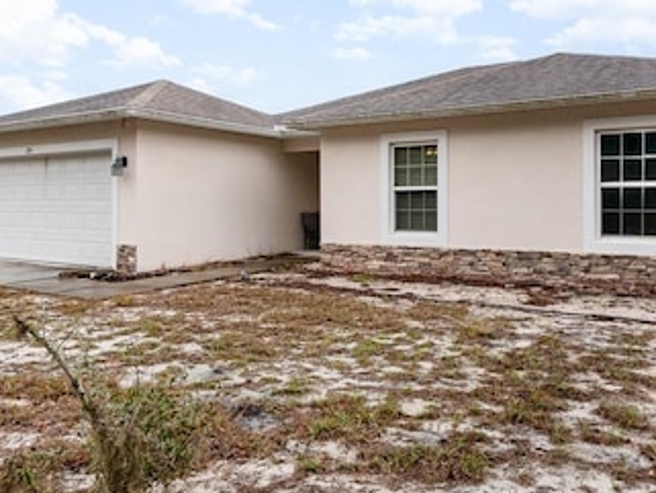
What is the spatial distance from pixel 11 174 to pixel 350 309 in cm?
837

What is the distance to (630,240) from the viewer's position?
7615 mm

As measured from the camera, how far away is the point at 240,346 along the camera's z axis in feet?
17.2

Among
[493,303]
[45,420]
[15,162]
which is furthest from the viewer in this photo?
[15,162]

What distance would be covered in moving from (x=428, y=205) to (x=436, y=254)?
0.79m

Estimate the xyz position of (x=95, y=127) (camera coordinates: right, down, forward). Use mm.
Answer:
(-3809, -1987, 10099)

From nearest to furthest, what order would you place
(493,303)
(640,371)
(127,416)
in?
(127,416) → (640,371) → (493,303)

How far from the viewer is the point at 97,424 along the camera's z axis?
6.78ft

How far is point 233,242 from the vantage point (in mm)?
11125

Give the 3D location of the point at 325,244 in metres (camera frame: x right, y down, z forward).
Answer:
(0.00, -0.06, 10.24)

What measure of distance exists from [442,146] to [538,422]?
6.18 meters

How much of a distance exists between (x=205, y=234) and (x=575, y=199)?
20.1ft

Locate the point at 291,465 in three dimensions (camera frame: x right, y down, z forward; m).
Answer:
(-0.16, 1.04, 2.96)

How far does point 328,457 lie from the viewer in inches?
119

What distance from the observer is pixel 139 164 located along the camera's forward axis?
31.3ft

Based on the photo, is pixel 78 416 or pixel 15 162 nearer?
pixel 78 416

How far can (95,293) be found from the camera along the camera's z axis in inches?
320

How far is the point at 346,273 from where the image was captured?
9.69 m

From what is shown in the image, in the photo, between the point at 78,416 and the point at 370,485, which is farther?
the point at 78,416

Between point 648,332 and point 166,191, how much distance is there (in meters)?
7.40

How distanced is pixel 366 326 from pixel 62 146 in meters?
7.22

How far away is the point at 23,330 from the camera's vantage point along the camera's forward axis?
2.27 meters

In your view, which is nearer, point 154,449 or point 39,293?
point 154,449
